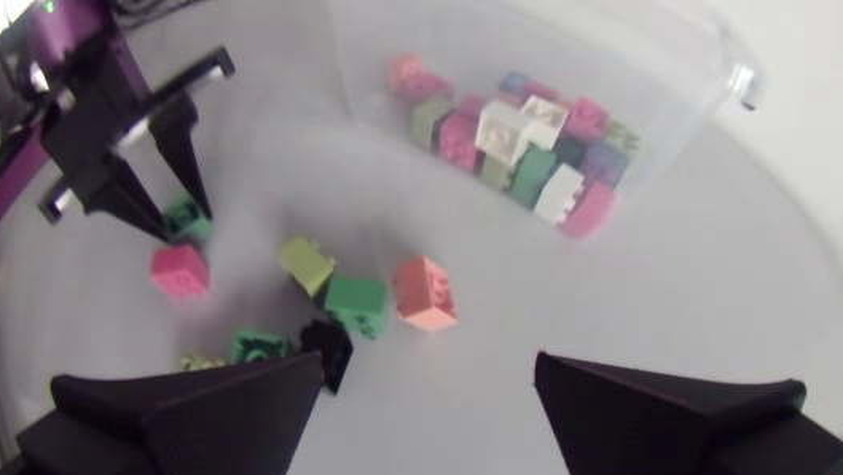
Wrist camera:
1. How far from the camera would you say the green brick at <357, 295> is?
7.4 in
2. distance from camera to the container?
4.5 in
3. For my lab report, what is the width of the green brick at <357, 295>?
1.3 in
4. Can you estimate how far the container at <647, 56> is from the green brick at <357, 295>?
7.2 in
